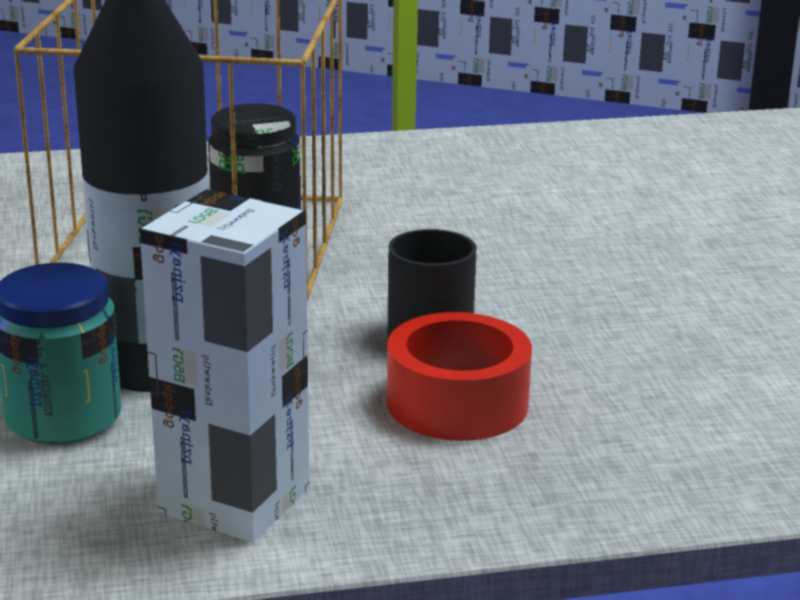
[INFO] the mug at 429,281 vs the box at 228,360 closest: the box
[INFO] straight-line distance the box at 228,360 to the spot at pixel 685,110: 3528 millimetres
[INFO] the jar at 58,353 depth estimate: 1031 millimetres
